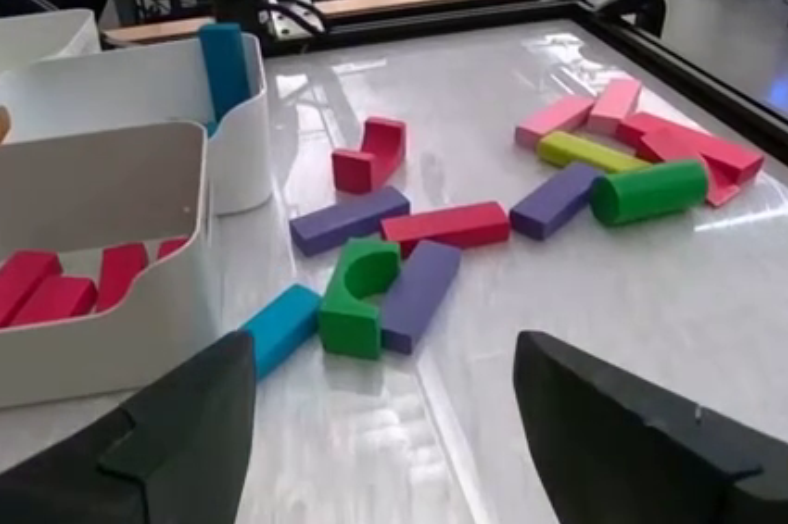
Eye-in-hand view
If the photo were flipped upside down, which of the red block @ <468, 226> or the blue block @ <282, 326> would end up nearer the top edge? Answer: The blue block.
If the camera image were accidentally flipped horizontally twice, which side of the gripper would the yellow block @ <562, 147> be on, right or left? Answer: Right.
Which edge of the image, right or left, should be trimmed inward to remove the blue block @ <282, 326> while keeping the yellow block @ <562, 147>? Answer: Left.
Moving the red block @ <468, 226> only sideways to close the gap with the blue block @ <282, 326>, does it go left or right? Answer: Left.
